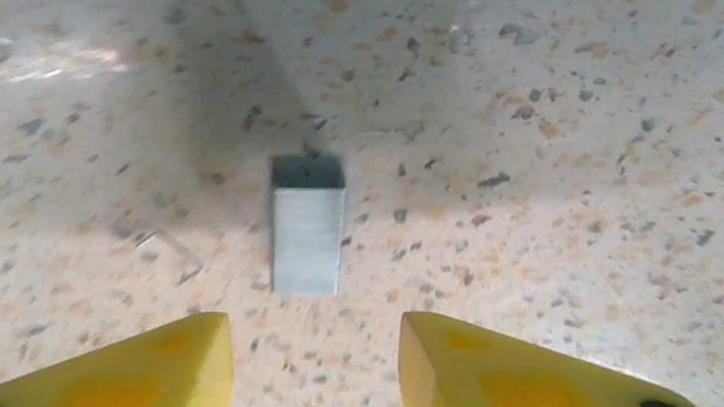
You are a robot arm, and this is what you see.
> Estimate how far from the lens the loose strip @ <309, 224> is. Roughly is fine. Spell it out.
eleven centimetres
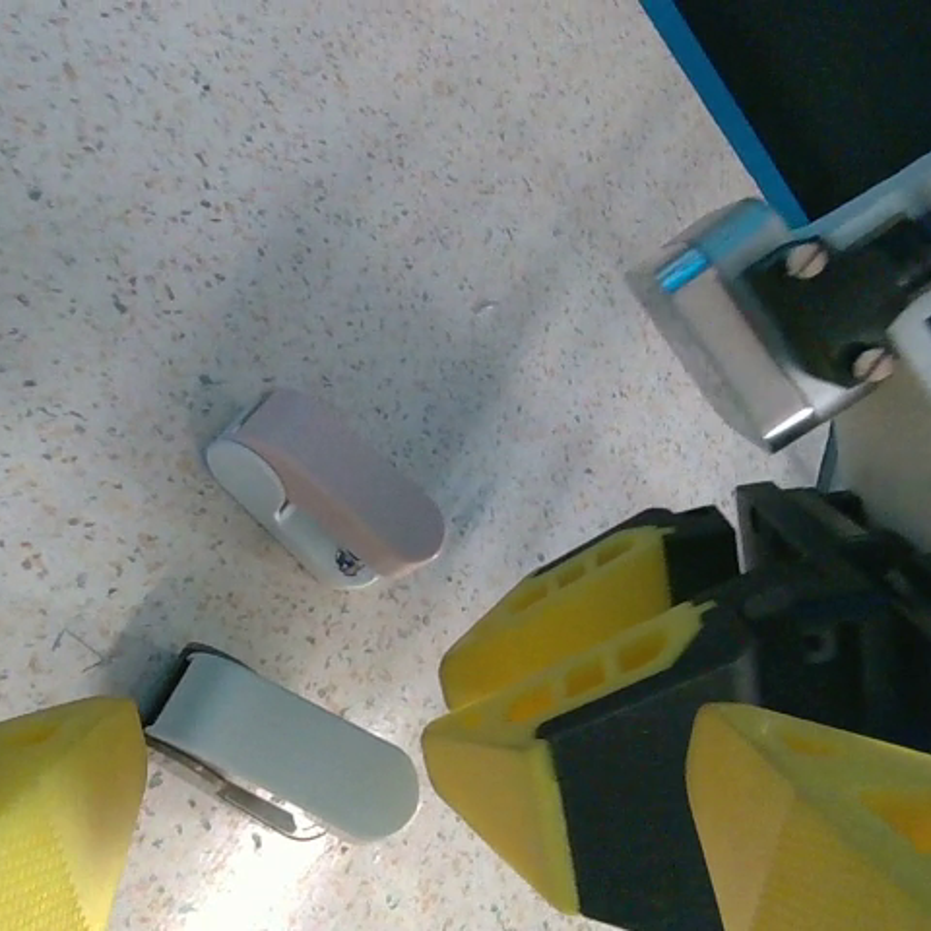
> Estimate how far from the lens the stapler @ <291, 753> is. Roughly is fine. Spell it out.
seventeen centimetres
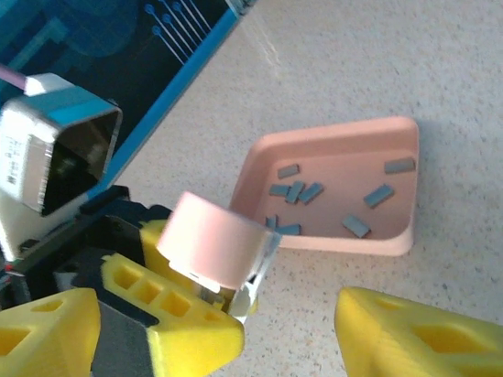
> Estimate how far from the lens the pink lid @ <210, 239> is. Roughly is fine. Spell it out.
twelve centimetres
